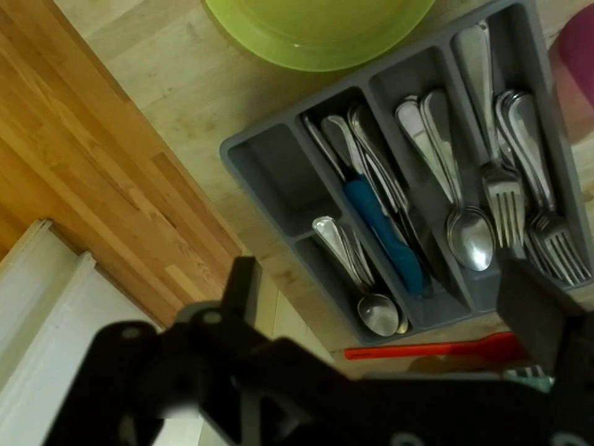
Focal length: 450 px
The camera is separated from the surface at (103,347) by 101 mm.
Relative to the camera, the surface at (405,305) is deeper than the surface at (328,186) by 93 mm.
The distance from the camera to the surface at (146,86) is 401 mm.
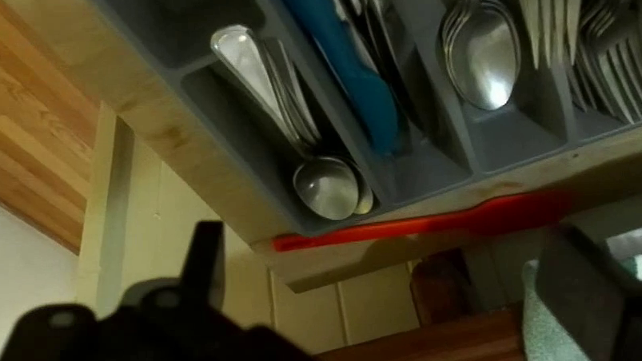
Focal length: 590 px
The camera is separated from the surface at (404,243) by 551 mm.
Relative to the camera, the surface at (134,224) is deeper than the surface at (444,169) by 422 mm.
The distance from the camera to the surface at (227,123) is 351 mm.
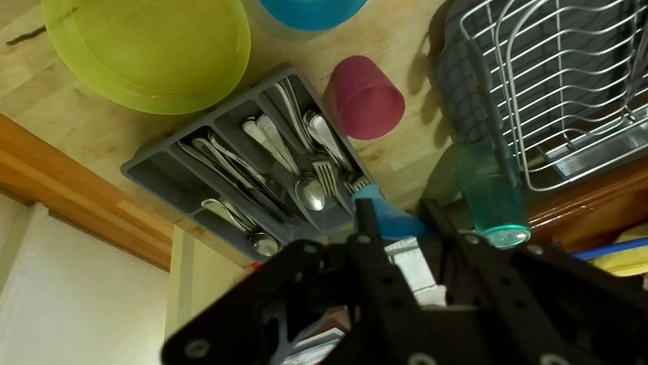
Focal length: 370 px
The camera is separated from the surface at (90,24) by 368 mm.
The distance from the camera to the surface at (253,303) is 94 mm.
